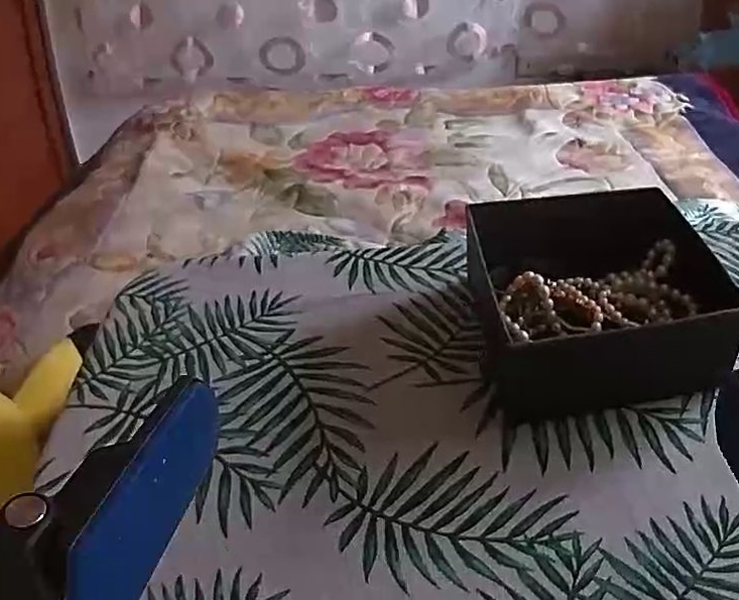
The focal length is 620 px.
How far off is the fern-print cloth located at column 370, row 526 from the open square black box located at column 607, row 300? (Unit: cm)
17.8 centimeters
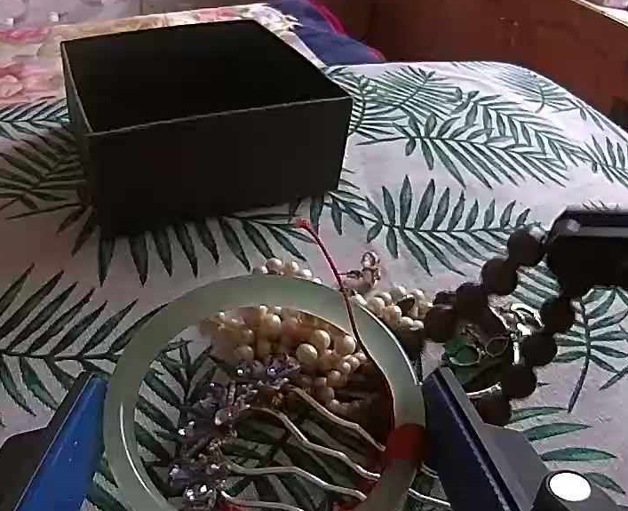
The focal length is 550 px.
How far off is the open black box located at column 214, row 159 from the purple-flowered hair comb located at column 241, row 407? (Unit: cm)
11.7 centimeters
